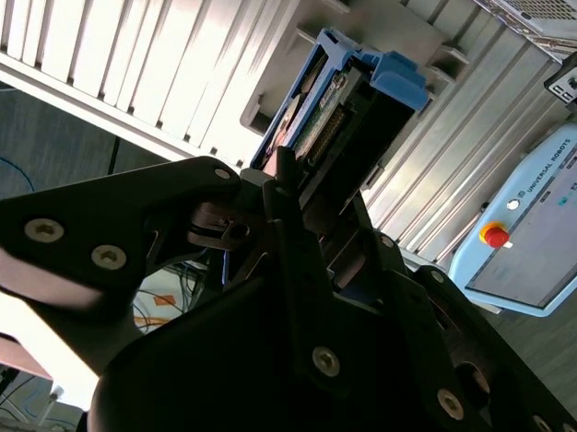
Operator: distance camera pixel (52, 410)
Measure in mm.
Robot: 2021
Operator: From this vantage point, how far off is pixel (431, 92) (mm)?
Robot: 453
Operator: the camera and pixel (367, 110) less than 50 mm apart? Answer yes or no.
Robot: No
Operator: Distance of pixel (457, 229) from the lens (mm)?
Robot: 575
Operator: Which has more distance from the camera: pixel (385, 192) or pixel (65, 117)?
Robot: pixel (65, 117)
Operator: Depth to pixel (401, 34), please. Measure in mm.
Robot: 423
Operator: What is the distance between pixel (367, 110) and pixel (65, 117), measured point to point (mm)?
Robot: 1484
